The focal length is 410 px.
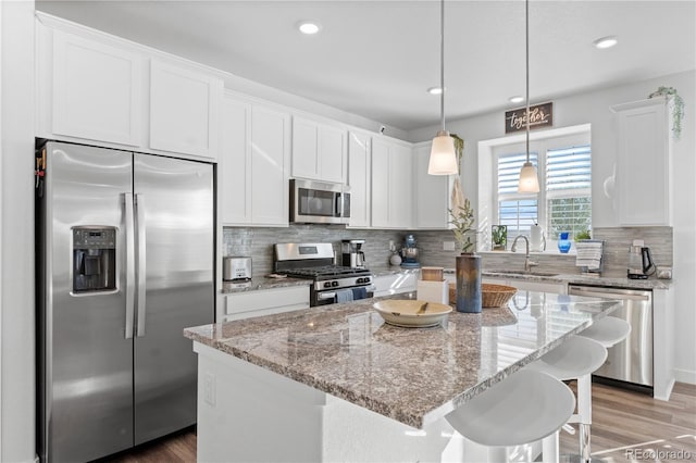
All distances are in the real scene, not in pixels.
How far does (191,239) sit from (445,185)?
3153 millimetres

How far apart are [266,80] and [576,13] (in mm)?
2485

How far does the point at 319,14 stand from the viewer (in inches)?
104

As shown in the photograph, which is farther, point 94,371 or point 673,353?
point 673,353

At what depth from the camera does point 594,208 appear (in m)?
4.04

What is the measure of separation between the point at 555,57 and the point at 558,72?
36cm

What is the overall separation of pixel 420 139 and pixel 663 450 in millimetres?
4057

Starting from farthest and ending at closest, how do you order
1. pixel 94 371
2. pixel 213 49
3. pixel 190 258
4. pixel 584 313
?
pixel 213 49 > pixel 190 258 > pixel 94 371 > pixel 584 313

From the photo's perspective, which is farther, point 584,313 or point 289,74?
point 289,74

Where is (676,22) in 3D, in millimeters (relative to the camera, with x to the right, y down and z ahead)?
(2189, -1393, 2738)

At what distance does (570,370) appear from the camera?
1.74m

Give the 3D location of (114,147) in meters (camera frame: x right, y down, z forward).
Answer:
(-1.35, -0.49, 2.38)

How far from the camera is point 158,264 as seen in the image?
2.47 m

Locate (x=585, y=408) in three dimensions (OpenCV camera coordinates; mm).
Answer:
(1174, 873, 2033)

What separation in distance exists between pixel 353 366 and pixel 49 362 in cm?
187

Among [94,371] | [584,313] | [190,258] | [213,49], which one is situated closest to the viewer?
[584,313]

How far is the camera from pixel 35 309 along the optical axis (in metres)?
2.15

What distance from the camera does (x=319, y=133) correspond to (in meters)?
3.98

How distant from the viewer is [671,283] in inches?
131

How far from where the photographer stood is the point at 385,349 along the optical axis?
4.14ft

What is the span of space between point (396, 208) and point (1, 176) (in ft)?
12.1

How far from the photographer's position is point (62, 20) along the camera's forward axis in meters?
2.19

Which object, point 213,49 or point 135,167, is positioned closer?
point 135,167
